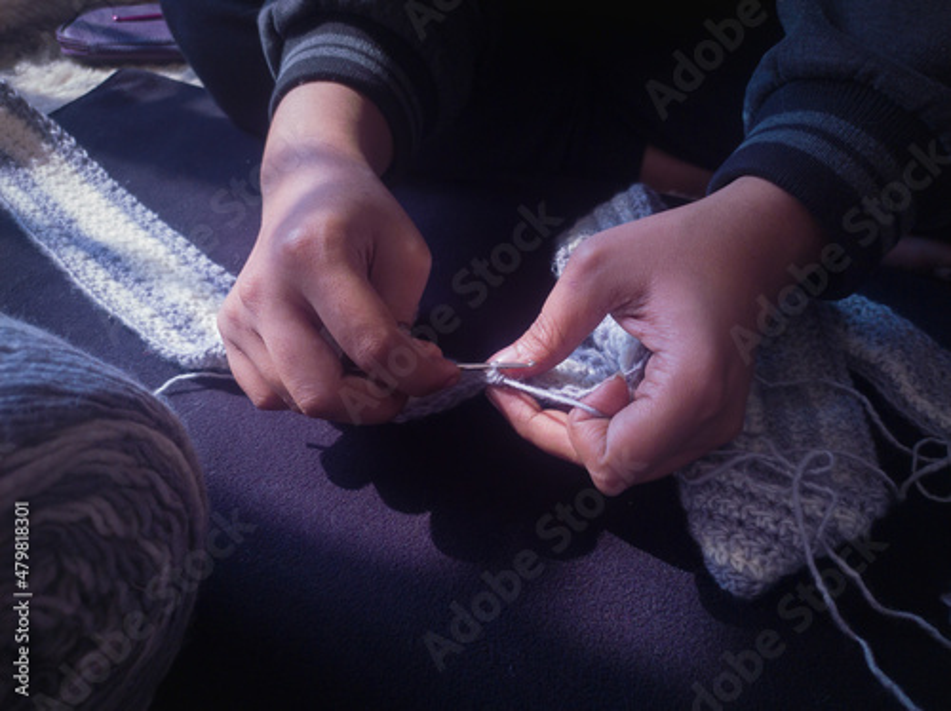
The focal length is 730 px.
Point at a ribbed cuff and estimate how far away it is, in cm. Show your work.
Location: (366, 76)
Opposite edges: (291, 37), (434, 115)
Size in pixels = sqrt((434 - 291)^2 + (115 - 37)^2) = 163 px
Actual size: about 8.0 cm
Distance = focal length * actual size / size in pixels = 730 * 8.0 / 163 = 35.8 cm
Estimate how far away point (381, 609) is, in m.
0.308
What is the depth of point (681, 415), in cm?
27.3
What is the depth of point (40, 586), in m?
0.218
